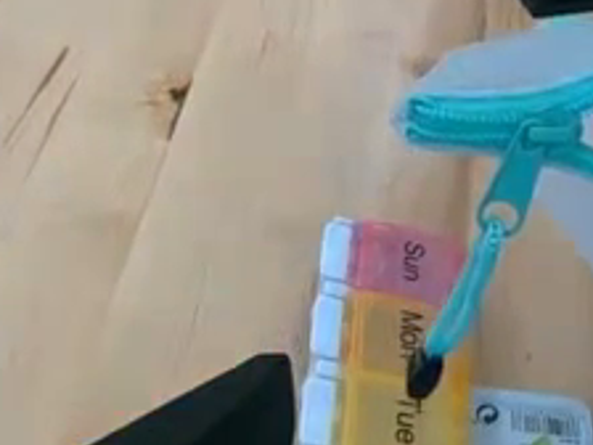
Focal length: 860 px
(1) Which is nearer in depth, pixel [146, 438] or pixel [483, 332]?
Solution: pixel [146, 438]
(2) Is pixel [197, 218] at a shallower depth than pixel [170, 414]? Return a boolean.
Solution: false
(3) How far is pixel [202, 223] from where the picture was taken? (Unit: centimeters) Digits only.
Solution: 34.0
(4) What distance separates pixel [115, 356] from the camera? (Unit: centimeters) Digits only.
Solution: 30.1
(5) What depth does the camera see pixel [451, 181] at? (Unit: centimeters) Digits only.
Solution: 37.0
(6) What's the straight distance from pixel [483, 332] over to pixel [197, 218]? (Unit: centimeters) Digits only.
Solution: 11.7
